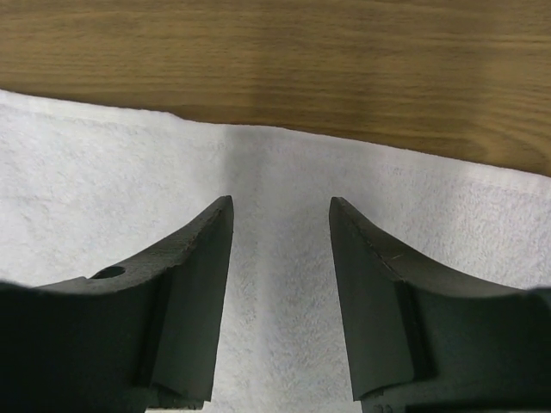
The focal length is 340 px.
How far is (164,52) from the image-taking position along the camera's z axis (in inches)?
7.17

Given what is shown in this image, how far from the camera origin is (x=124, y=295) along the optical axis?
0.062m

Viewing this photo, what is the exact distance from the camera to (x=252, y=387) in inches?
6.75

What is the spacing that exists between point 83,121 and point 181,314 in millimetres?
156

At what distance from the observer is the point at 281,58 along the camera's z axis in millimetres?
168

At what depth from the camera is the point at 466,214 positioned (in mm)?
148

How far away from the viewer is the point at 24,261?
0.665ft

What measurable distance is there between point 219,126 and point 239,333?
10.8 centimetres

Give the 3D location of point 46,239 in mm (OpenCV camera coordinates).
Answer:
(-134, 21, 199)

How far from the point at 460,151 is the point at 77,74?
210mm

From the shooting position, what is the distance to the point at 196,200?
0.585 feet

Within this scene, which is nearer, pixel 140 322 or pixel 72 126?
pixel 140 322

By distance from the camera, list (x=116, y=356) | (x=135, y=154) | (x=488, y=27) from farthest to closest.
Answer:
1. (x=135, y=154)
2. (x=488, y=27)
3. (x=116, y=356)

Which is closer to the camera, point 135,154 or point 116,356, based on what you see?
point 116,356

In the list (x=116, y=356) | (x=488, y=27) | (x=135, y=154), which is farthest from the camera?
(x=135, y=154)

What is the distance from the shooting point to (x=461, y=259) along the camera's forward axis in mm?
149

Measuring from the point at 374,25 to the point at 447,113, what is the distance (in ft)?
0.178

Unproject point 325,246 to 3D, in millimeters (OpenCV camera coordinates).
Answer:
(26, 21, 164)

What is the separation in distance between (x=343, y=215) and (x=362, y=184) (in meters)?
0.040

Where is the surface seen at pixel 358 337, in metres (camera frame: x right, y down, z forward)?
(0.026, 0.040, 0.100)

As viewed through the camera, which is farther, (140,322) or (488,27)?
(488,27)

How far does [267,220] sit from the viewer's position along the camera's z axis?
6.75 inches
